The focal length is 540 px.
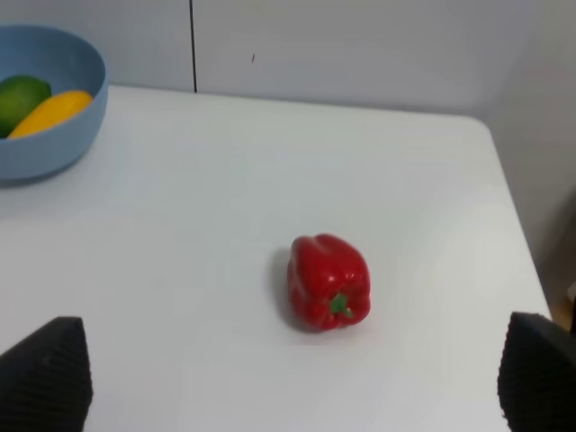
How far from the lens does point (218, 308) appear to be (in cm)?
50.6

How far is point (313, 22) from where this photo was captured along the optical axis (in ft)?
2.04

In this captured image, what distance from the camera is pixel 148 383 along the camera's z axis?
0.46 metres

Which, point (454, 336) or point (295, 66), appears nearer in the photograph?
point (454, 336)

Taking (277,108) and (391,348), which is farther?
(277,108)

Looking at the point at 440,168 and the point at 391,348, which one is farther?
the point at 440,168

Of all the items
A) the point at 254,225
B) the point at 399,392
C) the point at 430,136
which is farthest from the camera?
the point at 430,136

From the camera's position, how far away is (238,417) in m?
0.44

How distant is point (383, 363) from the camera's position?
1.583 ft

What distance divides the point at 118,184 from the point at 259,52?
22.9 centimetres

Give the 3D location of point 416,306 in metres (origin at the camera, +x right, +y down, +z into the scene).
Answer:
(0.125, 0.084, 0.523)

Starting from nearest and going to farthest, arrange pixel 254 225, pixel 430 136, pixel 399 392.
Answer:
pixel 399 392 < pixel 254 225 < pixel 430 136

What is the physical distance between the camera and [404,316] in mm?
515

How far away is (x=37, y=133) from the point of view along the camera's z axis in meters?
0.50

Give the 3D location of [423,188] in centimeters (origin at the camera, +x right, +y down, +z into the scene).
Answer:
(15.9, -3.6, 62.9)

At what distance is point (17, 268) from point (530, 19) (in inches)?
23.89

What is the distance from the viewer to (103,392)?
44.7 cm

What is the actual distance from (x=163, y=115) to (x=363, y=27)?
263 millimetres

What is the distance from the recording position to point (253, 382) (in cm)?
46.2

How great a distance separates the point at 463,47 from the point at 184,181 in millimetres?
365

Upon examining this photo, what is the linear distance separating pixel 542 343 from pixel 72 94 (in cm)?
56.6

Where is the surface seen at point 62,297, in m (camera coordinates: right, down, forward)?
(-0.205, 0.071, 0.501)

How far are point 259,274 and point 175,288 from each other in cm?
8.2
